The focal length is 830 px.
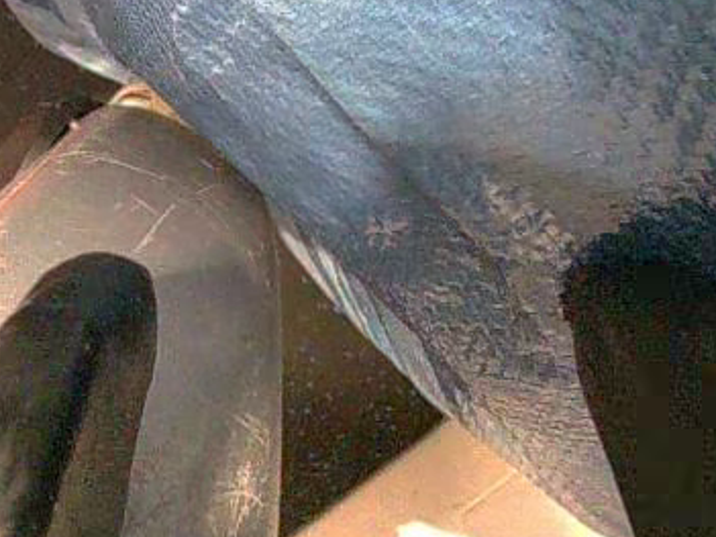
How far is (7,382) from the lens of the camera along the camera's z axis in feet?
0.213

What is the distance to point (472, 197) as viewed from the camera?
0.106 metres

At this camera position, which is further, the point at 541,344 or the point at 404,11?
the point at 541,344

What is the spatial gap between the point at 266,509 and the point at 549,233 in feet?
0.195

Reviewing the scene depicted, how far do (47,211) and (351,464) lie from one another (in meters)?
0.464

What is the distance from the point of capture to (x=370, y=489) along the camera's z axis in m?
0.590

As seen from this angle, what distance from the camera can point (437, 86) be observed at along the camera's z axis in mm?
90

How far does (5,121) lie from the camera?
540 mm

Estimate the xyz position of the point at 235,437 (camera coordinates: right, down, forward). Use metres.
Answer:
(-0.019, 0.025, 0.127)

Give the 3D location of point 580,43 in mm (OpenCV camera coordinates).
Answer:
(20, -20, 77)

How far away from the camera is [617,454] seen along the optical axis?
0.097 m

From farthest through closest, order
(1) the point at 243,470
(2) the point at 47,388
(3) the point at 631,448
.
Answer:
1. (1) the point at 243,470
2. (3) the point at 631,448
3. (2) the point at 47,388

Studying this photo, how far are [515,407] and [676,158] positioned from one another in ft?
0.255

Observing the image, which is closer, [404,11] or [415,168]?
[404,11]

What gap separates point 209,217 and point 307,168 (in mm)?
47

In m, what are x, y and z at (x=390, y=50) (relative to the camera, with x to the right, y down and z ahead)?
(0.004, -0.024, 0.090)

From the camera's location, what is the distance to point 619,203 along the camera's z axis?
0.310ft

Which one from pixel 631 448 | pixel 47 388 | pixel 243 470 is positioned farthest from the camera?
pixel 243 470

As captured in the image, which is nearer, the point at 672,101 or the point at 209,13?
the point at 672,101

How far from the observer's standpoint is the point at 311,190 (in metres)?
0.136

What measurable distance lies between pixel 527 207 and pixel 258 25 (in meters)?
0.041

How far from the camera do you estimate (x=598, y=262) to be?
0.106 m
